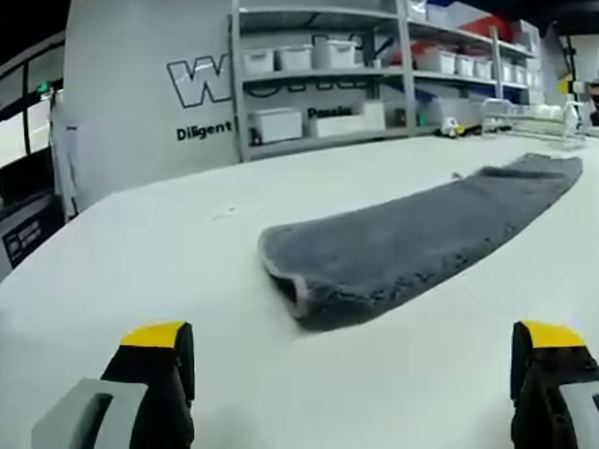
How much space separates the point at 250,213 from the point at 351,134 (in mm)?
2115

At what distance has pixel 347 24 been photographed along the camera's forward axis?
231.9cm

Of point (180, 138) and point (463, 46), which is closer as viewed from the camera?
point (180, 138)

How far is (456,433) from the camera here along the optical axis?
0.091 metres

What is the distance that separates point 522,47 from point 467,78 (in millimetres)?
1693

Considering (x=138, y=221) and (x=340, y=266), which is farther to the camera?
(x=138, y=221)

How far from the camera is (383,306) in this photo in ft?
0.627

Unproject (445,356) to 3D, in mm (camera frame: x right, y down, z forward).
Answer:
(81, 80, 138)

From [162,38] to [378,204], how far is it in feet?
9.116

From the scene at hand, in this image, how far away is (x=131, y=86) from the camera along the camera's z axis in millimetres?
2105

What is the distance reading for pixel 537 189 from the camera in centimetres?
31.8

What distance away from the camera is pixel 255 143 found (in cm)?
232.7

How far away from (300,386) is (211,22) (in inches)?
117.21

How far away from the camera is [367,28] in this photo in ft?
8.105

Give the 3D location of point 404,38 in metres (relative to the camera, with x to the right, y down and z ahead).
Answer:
(0.884, -1.682, 2.056)

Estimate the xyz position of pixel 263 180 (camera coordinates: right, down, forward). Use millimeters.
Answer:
(-90, -108, 699)

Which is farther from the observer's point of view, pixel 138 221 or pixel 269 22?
pixel 269 22

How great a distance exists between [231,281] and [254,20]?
97.95 inches

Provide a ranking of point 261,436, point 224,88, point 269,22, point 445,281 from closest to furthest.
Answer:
point 261,436 → point 445,281 → point 269,22 → point 224,88

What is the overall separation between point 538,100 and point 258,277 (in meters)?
5.281

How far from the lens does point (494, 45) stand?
2350mm

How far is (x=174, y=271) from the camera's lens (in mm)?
296

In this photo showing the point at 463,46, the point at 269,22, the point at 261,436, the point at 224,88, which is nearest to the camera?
the point at 261,436
